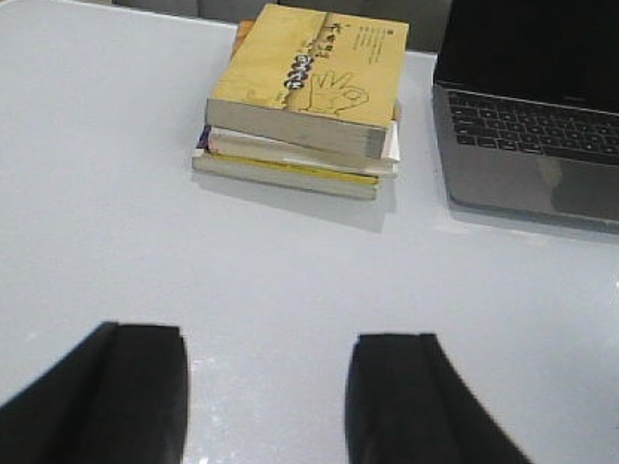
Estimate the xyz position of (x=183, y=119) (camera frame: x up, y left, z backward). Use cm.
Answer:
(10.3, 11.5, -66.1)

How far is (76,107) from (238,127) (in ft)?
0.553

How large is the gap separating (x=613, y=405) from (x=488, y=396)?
80 mm

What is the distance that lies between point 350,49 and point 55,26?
0.330 metres

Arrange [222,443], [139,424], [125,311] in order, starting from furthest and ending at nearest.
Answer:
1. [125,311]
2. [222,443]
3. [139,424]

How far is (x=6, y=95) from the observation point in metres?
0.648

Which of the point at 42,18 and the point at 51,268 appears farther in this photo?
the point at 42,18

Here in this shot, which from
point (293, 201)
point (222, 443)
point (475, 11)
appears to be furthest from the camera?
point (475, 11)

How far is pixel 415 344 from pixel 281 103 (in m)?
0.483

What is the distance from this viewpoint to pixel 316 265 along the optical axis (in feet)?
1.745

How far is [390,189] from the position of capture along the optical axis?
0.620 m

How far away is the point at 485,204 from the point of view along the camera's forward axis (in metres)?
0.607

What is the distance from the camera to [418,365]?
0.106 metres

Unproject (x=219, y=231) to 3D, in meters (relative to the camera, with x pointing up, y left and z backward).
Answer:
(0.001, 0.068, -0.546)

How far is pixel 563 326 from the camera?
1.702ft

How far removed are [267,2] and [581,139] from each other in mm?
563

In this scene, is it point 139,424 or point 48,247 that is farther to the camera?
point 48,247

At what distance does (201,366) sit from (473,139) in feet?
1.204

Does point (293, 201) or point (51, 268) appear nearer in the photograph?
point (51, 268)

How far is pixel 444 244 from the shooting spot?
22.49 inches

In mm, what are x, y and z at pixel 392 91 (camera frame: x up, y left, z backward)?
(117, -69, -608)

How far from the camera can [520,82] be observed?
76.4cm

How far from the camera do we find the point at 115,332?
11.2 centimetres
